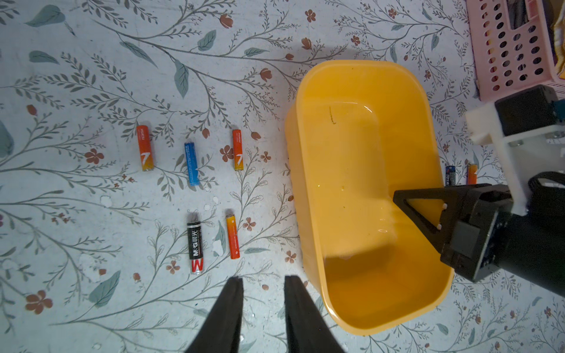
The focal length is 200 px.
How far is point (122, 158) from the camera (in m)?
0.200
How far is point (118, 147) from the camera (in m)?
0.200
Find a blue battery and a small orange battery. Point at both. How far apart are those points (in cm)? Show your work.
Blue battery: pixel (189, 146), depth ≈ 20.9 cm
Small orange battery: pixel (238, 147), depth ≈ 22.2 cm
Gap in the image plane ≈ 4.9 cm
Depth gap = 22.2 - 20.9 = 1.3 cm
Distance = √(gap in the image plane² + depth gap²) = √(4.9² + 1.3²) = 5.1 cm
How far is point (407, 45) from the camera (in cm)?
30.4
